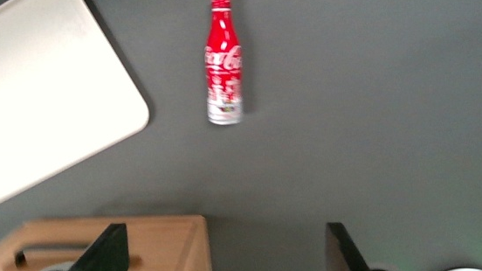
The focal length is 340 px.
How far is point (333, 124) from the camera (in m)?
0.554
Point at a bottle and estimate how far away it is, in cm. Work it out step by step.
Pixel: (223, 52)
Edge pixels: (205, 60), (241, 59)
Size in pixels = √((241 − 205)² + (60 − 59)²) = 36 px
Actual size ≈ 5.3 cm
Depth = focal length × actual size ÷ size in pixels = 340 × 5.3 ÷ 36 = 50.1 cm
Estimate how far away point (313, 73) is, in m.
0.534
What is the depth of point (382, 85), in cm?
53.5
